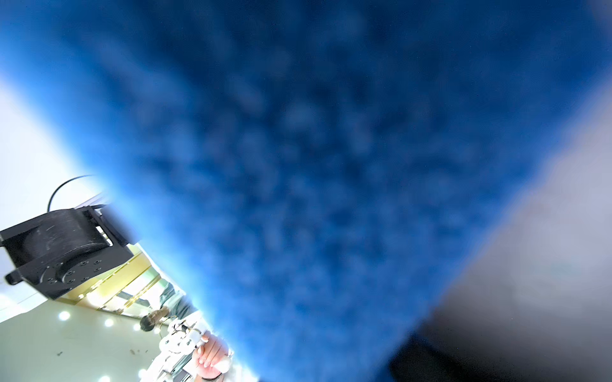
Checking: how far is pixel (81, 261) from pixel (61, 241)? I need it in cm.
About 3.0 cm.
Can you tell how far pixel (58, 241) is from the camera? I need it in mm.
The camera is 249 mm from pixel (58, 241).
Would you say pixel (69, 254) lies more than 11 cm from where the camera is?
Yes
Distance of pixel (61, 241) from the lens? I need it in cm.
Looks like 25.1 cm.
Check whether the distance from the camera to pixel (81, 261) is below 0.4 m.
Yes
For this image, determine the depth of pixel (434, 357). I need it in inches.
Looks like 3.1 in.
